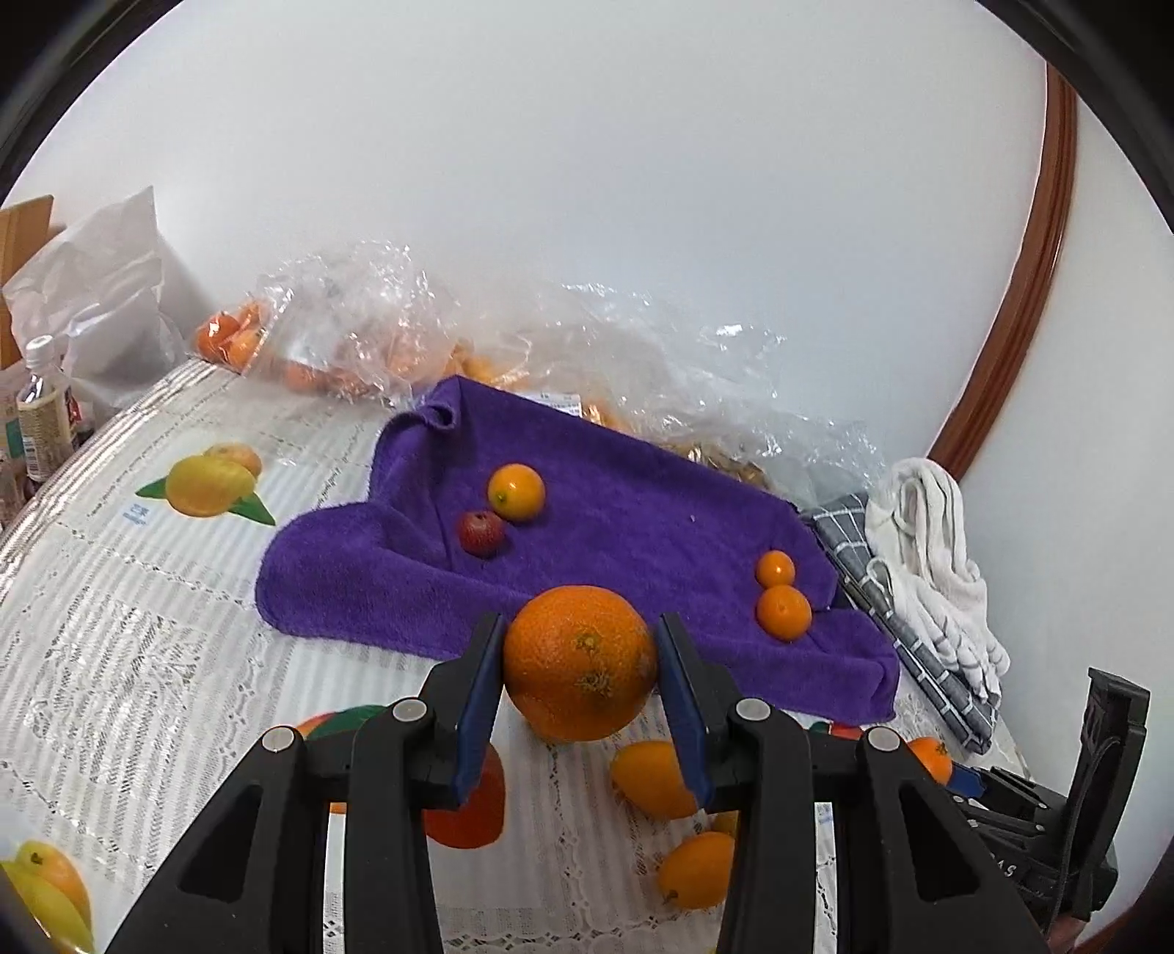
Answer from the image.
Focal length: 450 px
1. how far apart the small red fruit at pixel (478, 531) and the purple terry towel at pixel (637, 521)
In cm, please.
The real-world distance between the small red fruit at pixel (478, 531) and the purple terry towel at pixel (637, 521) is approximately 14 cm.
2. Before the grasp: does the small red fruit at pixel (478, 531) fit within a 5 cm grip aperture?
Yes.
